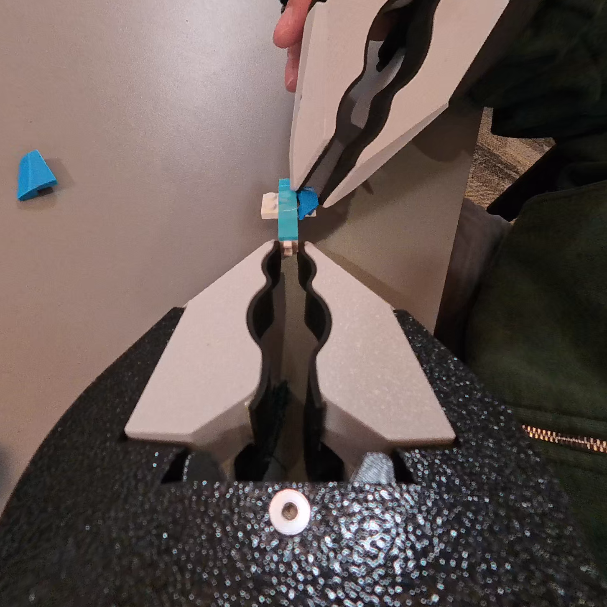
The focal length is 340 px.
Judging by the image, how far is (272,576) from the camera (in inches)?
1.82

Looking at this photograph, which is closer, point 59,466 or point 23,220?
point 59,466

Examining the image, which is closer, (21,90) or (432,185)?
(21,90)

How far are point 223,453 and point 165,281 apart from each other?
0.089m

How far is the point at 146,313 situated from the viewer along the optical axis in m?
0.133

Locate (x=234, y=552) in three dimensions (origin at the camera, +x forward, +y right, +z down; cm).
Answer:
(4.8, -1.0, 3.3)

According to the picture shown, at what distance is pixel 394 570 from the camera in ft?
0.156

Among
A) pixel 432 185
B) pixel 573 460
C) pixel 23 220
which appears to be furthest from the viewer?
pixel 432 185

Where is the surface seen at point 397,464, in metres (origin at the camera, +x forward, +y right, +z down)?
(0.064, 0.017, 0.029)

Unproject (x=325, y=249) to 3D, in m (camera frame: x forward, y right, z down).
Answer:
(0.175, 0.011, -0.029)

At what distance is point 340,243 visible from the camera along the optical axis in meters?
0.180

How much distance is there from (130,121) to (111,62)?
3.8cm

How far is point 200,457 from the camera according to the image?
2.39 inches

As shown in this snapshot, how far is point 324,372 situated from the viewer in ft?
0.257

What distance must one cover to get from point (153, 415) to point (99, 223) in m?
0.105

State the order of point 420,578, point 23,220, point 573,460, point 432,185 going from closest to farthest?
point 420,578, point 23,220, point 573,460, point 432,185

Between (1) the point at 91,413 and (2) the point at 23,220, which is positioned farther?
(2) the point at 23,220

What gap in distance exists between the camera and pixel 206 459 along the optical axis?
61mm

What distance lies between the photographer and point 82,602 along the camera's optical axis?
43mm

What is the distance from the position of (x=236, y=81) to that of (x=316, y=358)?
183 mm

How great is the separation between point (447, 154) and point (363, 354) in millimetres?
213

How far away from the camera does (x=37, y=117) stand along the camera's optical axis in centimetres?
13.7

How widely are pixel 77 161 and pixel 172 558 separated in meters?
0.157
